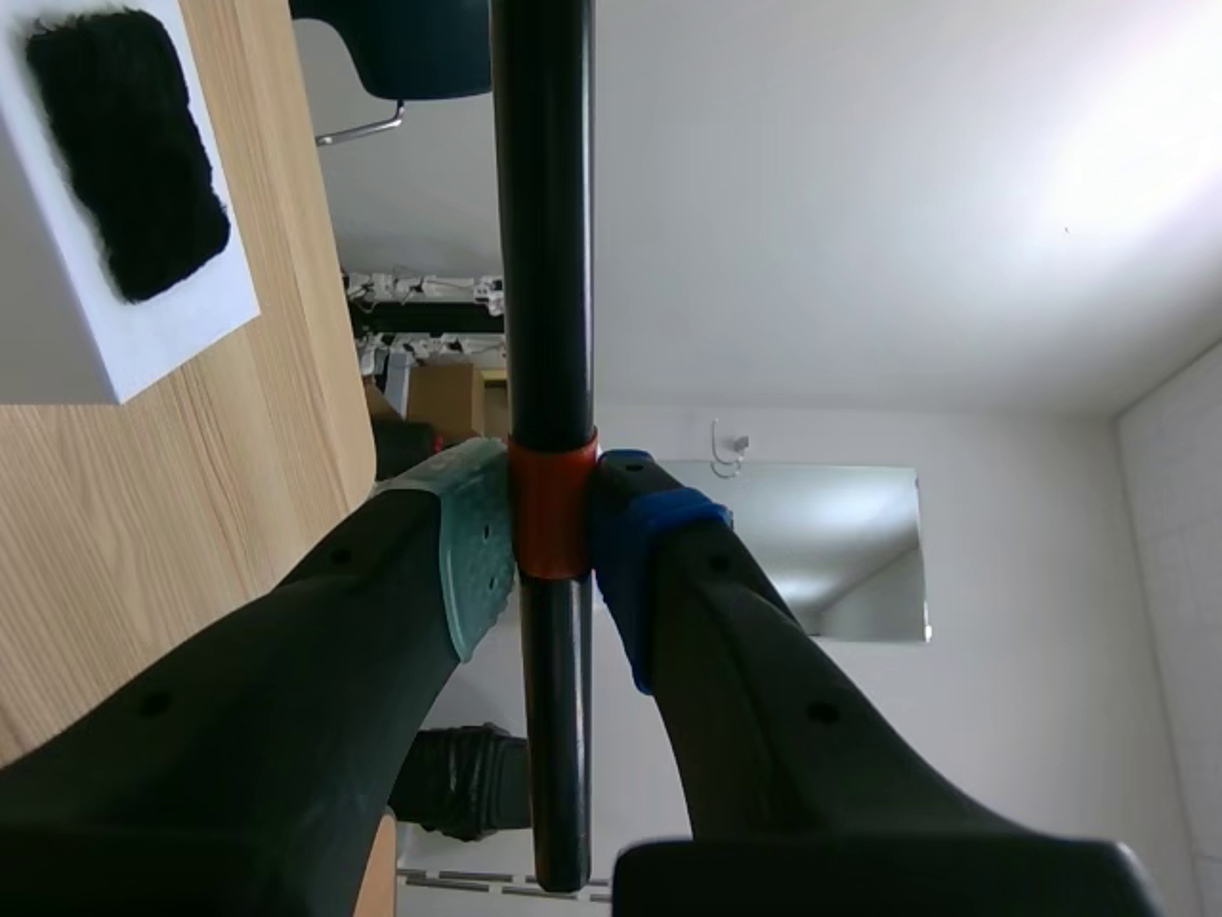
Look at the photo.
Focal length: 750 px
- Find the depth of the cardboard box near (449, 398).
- 242.4 centimeters
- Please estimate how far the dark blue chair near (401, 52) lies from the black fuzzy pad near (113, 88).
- 70.7 centimeters
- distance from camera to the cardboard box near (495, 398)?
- 254.9 centimeters
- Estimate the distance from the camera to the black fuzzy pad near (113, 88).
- 26.9 centimeters
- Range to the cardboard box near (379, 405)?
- 229.4 centimeters
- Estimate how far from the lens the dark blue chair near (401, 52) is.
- 88.2 centimeters
